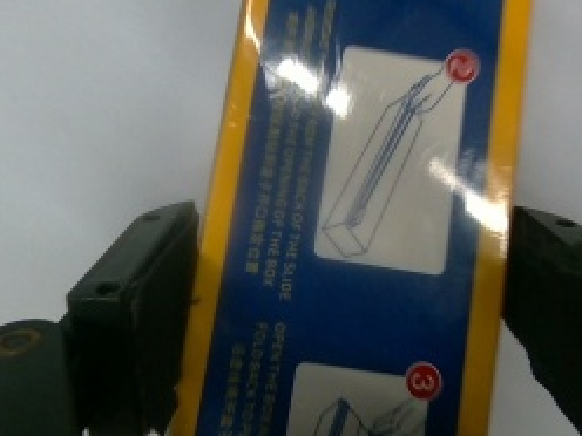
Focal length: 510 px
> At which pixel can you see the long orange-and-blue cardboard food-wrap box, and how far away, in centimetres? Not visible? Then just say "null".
(x=367, y=193), 7.7 centimeters
